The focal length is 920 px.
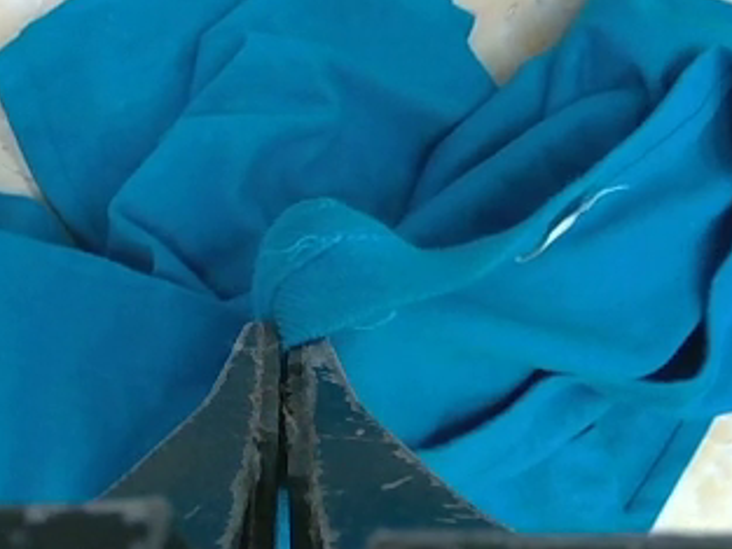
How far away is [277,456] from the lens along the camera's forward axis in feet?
0.319

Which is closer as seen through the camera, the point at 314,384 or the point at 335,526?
the point at 335,526

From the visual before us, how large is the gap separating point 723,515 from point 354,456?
0.292 m

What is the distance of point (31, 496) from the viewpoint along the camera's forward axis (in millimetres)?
235

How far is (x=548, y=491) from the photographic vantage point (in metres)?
0.305

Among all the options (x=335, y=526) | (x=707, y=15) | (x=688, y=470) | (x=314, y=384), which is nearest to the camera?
(x=335, y=526)

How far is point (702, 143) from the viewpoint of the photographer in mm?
270

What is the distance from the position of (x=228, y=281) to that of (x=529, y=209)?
91 millimetres

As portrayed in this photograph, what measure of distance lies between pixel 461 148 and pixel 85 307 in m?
0.124

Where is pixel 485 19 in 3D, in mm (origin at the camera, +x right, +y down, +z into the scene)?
(41, -90, 322)

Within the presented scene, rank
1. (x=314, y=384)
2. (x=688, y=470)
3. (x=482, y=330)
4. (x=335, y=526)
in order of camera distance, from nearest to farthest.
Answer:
(x=335, y=526) → (x=314, y=384) → (x=482, y=330) → (x=688, y=470)

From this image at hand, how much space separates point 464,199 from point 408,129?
0.097ft

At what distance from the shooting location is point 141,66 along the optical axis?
0.850 ft

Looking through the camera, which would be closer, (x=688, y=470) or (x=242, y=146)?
(x=242, y=146)

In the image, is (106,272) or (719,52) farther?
(719,52)

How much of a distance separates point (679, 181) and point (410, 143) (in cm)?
7.8

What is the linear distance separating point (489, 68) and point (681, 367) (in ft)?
0.389

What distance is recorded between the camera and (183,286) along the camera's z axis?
243 mm

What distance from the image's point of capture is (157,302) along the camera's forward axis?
0.786 feet

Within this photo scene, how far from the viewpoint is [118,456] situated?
0.776ft

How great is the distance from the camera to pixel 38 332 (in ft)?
0.779

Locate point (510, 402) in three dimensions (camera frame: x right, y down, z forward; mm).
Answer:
(41, 36, 267)

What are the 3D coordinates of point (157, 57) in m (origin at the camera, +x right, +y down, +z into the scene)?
(-0.061, -0.063, 0.260)
